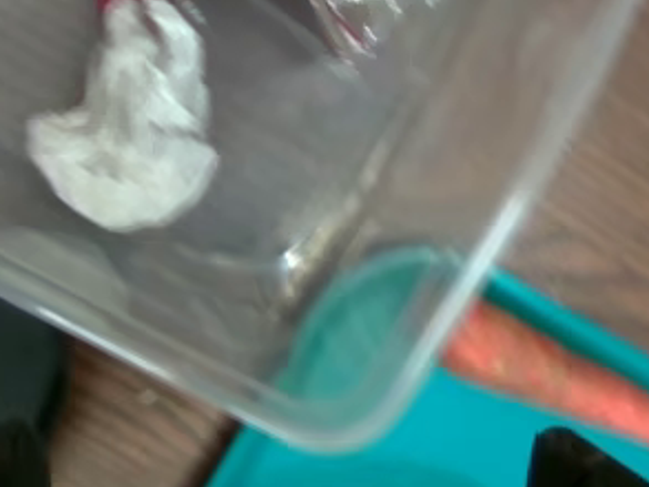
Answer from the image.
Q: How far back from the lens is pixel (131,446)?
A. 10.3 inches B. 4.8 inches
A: A
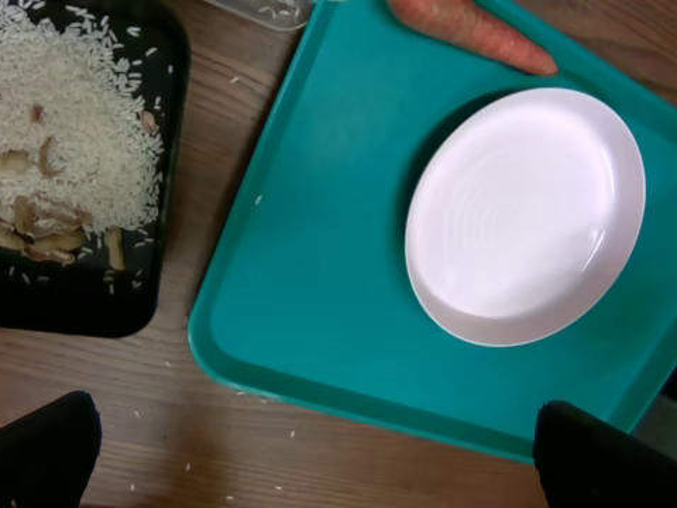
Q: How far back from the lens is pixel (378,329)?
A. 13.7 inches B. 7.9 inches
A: A
